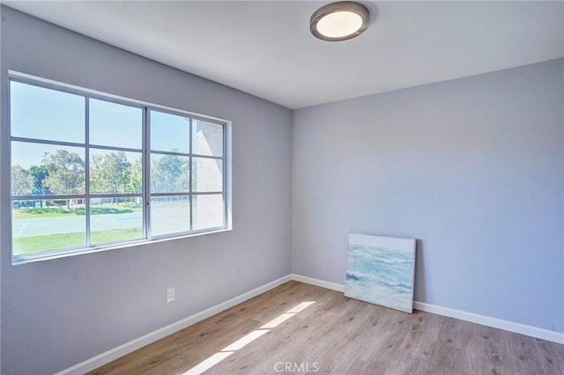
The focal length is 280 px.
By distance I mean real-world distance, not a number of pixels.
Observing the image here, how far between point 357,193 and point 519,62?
6.50 feet

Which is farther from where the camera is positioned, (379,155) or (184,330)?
(379,155)

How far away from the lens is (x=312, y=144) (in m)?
3.93

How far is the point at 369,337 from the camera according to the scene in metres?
2.53

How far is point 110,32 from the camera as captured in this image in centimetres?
202

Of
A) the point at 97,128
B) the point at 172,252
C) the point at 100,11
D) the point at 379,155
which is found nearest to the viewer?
the point at 100,11

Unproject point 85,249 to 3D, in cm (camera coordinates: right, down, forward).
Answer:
(-149, 47, 210)

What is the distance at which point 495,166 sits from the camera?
2.70 meters

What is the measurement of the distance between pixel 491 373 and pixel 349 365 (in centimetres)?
103

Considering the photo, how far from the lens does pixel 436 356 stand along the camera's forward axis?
2238 millimetres

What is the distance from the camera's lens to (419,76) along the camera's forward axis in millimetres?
2828

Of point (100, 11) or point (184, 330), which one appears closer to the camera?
point (100, 11)

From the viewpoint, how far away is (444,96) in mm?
2953

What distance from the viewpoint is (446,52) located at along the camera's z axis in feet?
7.61

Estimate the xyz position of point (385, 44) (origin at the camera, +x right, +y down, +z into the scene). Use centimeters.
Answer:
(82, -113, 218)

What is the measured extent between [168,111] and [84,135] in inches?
30.3

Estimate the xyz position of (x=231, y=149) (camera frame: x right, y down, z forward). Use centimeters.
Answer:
(-59, -44, 321)

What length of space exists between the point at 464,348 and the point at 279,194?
255 centimetres

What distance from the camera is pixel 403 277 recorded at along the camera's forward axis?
3084 mm

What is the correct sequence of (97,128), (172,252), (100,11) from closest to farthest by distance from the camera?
1. (100,11)
2. (97,128)
3. (172,252)

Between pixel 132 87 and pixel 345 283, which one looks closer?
pixel 132 87

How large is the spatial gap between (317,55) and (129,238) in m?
2.27

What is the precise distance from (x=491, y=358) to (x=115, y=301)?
9.98 ft
